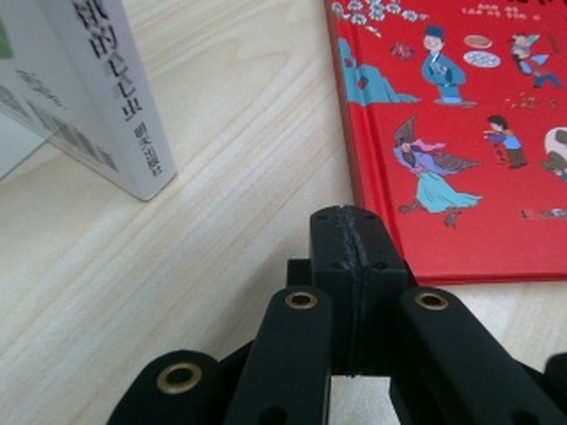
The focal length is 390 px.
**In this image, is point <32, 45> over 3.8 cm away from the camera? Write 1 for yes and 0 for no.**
1

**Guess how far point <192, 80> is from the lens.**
Depth: 15.8 cm.

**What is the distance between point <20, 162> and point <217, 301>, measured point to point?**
Just about 8.2 cm.

